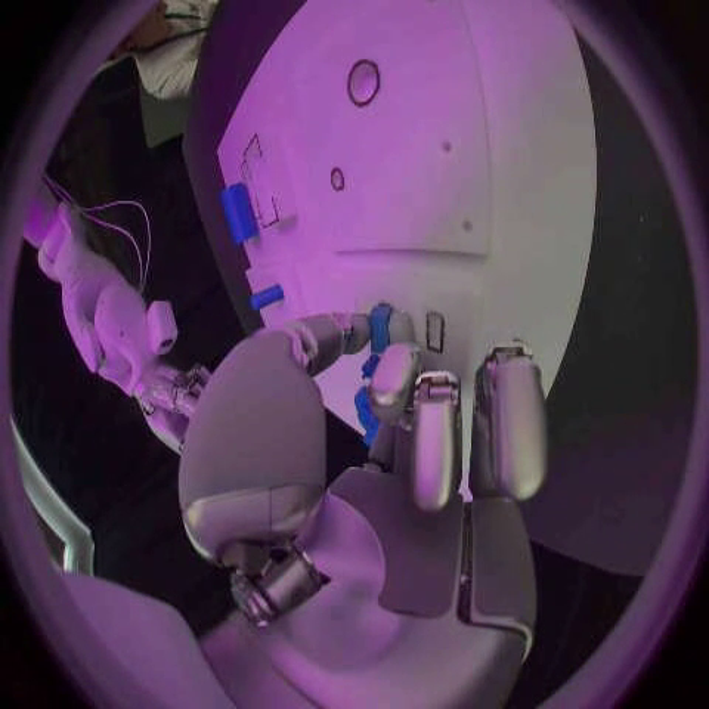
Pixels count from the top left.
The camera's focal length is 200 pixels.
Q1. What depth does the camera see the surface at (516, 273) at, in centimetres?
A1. 8.3 cm

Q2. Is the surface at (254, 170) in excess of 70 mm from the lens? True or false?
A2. true

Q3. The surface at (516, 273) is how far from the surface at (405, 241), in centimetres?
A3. 6.5 cm

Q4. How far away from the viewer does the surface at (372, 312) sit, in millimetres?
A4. 137 mm

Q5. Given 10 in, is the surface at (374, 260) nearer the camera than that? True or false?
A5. true

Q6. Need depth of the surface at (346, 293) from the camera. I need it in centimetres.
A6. 16.1 cm

